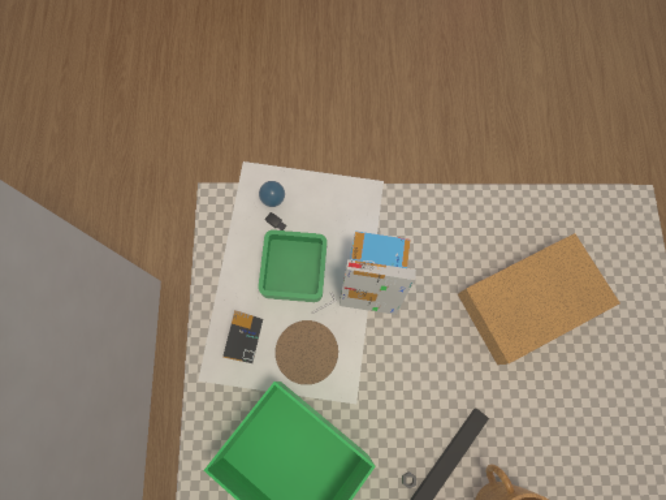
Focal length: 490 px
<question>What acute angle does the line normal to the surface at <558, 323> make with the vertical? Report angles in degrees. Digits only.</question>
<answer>0</answer>
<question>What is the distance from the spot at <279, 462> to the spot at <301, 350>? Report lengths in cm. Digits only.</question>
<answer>16.5</answer>
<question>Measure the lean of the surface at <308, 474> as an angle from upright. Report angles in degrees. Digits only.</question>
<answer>90</answer>
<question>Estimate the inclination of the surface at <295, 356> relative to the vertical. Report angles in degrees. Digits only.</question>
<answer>90</answer>
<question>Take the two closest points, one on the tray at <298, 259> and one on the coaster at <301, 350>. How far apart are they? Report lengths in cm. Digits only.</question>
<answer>3.0</answer>
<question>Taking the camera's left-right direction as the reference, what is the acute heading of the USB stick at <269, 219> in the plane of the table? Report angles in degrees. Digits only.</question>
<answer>37</answer>
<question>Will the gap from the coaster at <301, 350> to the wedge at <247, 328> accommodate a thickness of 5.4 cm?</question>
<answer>no</answer>
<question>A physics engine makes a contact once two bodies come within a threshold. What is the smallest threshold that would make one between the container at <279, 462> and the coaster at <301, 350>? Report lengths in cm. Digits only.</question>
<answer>1.0</answer>
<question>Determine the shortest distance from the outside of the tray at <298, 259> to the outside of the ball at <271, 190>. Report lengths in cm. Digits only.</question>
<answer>4.4</answer>
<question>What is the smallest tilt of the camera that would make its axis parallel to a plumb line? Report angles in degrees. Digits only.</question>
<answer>15</answer>
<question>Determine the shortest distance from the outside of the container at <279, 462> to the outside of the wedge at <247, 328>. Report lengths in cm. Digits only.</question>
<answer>5.1</answer>
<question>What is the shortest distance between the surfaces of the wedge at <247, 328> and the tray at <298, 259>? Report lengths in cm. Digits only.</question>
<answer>3.3</answer>
